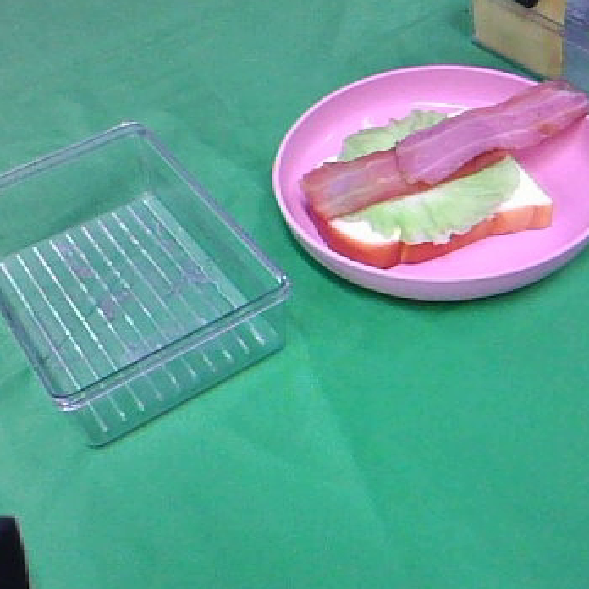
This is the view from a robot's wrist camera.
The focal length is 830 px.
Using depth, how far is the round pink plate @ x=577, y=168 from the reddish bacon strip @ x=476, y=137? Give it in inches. 2.7 in.
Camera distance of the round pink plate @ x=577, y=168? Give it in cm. 53.2 cm.
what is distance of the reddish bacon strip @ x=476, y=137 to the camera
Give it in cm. 52.3 cm.
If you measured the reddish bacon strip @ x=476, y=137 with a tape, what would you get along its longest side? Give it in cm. 19.1 cm.
